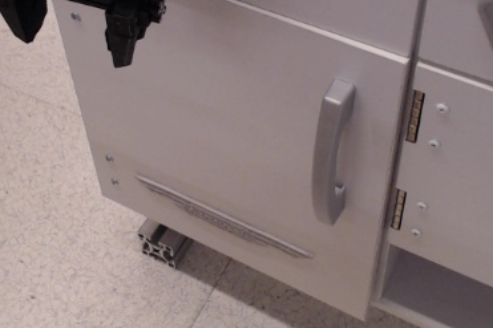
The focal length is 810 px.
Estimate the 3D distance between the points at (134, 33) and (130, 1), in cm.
1.8
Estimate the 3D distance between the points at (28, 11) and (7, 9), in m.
0.02
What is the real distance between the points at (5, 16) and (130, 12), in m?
0.08
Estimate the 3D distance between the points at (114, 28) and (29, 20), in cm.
6.3
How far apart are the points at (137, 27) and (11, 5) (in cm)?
6.8
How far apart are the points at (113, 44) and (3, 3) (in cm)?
6.1
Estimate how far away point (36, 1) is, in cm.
44.7
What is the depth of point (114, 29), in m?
0.41
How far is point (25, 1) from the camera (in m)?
0.43
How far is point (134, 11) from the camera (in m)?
0.40
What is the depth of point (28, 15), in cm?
44.1
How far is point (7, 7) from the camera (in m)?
0.42
